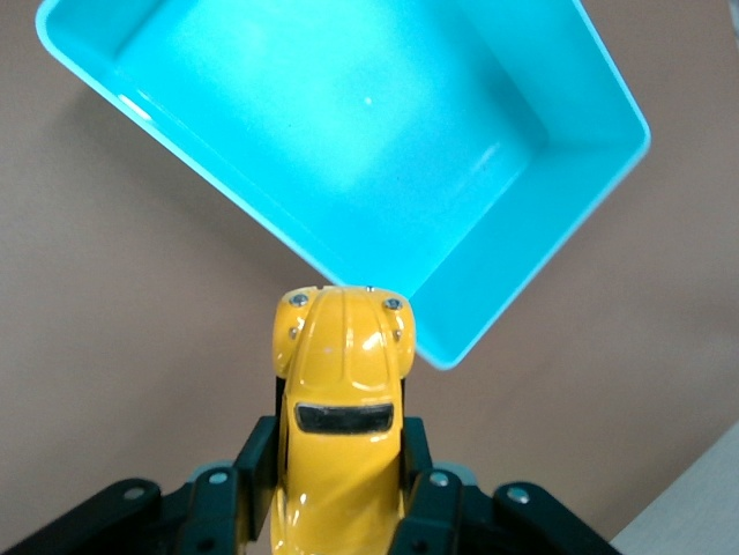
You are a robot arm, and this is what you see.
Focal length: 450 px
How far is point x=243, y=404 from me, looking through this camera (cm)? About 40.8 cm from the camera.
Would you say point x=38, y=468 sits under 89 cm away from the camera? Yes.
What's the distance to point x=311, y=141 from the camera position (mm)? 357 mm, roughly.
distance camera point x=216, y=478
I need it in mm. 115 mm, roughly.
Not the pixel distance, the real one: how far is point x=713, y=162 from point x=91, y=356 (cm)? Roughly 66.4 cm in a straight line.
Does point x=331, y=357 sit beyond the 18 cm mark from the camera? No.
